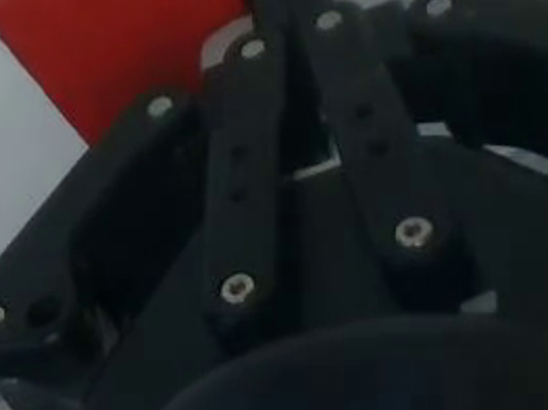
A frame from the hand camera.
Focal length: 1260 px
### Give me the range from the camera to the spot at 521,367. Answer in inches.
Approx. 4.8 inches.

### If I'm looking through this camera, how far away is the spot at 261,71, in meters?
Approx. 0.197 meters.

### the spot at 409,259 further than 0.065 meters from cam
Yes.

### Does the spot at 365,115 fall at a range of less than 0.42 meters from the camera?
Yes.

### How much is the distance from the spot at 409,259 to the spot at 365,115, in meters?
Approx. 0.034 meters.

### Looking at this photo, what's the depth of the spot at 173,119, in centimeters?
Approx. 20.4 centimeters.

